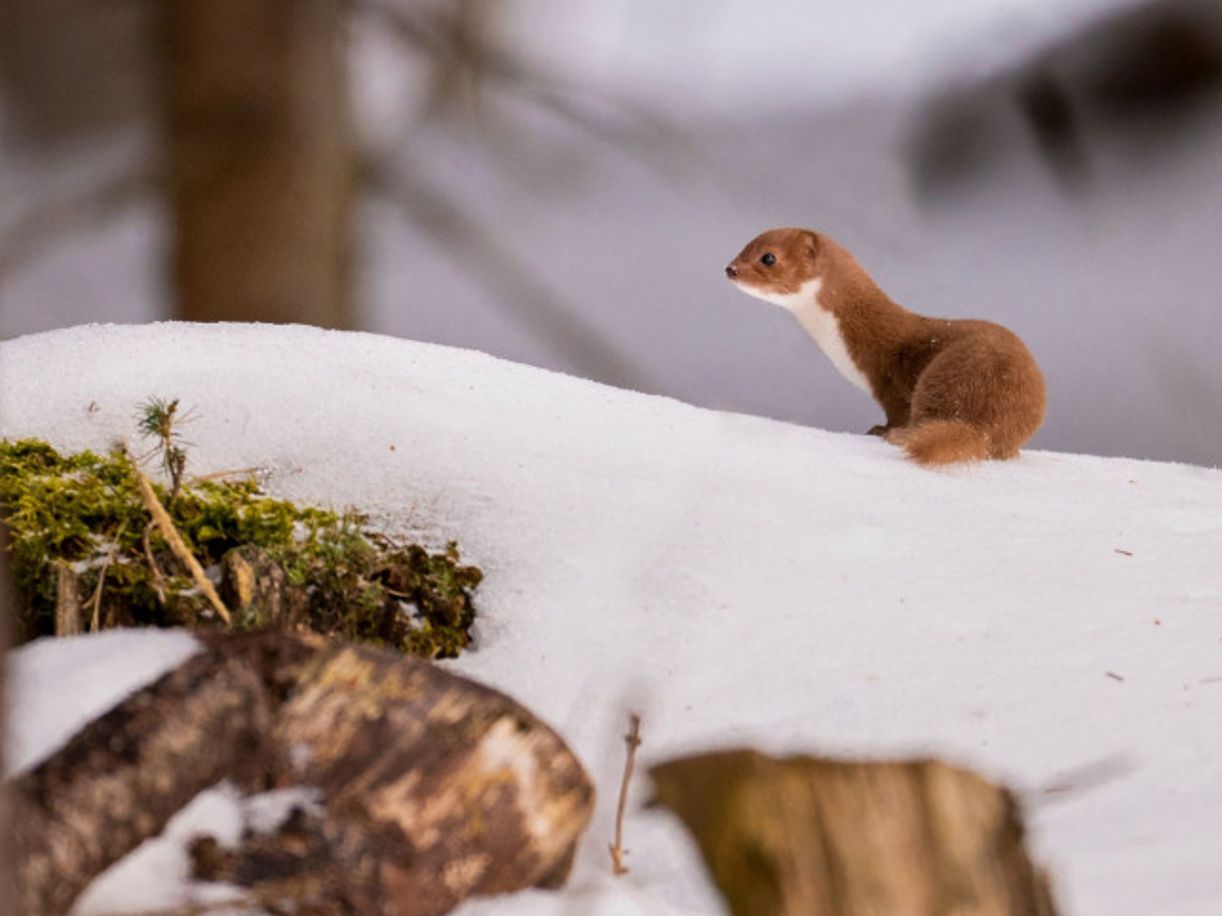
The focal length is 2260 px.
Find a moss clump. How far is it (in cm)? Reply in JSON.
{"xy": [227, 546], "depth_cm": 123.2}
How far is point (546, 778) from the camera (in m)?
0.931
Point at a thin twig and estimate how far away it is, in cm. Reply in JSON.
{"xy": [179, 542], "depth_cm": 113.2}
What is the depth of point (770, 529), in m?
1.317
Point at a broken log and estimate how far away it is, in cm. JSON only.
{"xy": [358, 768], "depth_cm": 89.5}
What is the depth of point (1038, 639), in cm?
119.3
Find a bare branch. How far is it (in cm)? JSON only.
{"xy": [626, 791], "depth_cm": 96.9}
